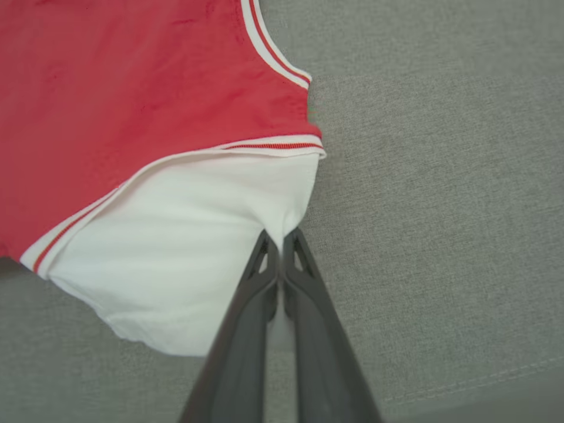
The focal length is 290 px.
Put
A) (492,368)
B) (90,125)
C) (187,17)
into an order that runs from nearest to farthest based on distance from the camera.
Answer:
(492,368)
(90,125)
(187,17)

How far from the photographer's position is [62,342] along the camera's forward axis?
181 mm

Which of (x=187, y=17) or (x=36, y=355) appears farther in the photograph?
(x=187, y=17)

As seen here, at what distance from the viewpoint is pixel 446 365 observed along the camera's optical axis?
0.165 meters

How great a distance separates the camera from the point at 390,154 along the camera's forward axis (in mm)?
195

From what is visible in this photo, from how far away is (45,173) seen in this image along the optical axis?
0.189m

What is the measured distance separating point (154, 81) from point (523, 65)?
0.266m

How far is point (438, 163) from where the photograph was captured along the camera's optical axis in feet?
0.630

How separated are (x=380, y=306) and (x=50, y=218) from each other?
213 mm

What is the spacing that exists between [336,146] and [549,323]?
16.1 cm

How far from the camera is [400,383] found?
0.167 metres

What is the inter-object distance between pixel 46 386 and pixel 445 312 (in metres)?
0.256

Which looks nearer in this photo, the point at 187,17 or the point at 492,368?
the point at 492,368

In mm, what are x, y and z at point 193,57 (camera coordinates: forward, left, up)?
(208, 65, 113)

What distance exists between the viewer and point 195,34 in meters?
0.213

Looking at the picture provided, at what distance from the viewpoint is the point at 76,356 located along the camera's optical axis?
0.180m

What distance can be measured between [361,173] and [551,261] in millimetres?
123

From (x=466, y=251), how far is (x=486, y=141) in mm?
77

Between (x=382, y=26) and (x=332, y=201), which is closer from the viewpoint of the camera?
(x=332, y=201)

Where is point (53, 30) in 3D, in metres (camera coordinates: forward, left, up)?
(0.223, 0.190, 0.150)

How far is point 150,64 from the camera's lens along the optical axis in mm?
204

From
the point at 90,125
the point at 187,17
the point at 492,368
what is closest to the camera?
the point at 492,368

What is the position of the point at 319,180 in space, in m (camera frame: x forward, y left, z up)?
(0.193, -0.025, 0.021)
